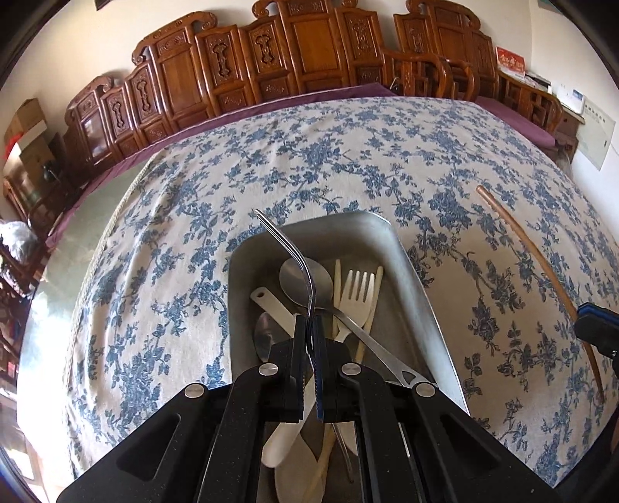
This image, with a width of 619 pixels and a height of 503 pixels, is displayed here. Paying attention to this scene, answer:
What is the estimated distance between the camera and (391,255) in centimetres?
17.7

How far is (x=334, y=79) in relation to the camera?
924 millimetres

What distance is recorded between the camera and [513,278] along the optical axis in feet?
0.57

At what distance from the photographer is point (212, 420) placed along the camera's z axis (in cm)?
6.2

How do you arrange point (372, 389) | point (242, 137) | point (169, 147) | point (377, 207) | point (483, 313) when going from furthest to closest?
1. point (169, 147)
2. point (242, 137)
3. point (377, 207)
4. point (483, 313)
5. point (372, 389)

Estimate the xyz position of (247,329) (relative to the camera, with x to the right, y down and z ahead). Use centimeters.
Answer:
(-4.5, 4.8, 16.6)

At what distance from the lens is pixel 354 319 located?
0.17 m

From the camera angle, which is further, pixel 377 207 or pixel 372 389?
pixel 377 207

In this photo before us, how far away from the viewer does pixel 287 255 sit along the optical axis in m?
0.20

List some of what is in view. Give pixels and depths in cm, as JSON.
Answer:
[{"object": "pale fork", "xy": [358, 298], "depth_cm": 18.2}, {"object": "metal spoon", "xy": [292, 282], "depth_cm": 19.3}, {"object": "tray", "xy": [422, 294], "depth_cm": 13.3}]

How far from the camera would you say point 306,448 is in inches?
5.03

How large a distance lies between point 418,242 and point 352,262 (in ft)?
0.24

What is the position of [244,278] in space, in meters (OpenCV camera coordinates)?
(-0.051, 0.012, 0.181)

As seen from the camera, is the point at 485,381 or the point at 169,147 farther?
the point at 169,147

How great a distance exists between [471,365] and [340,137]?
37.9 cm

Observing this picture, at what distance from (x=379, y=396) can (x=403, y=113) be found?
21.43 inches

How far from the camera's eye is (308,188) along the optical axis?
0.29 m

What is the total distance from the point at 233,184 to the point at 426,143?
0.32 meters
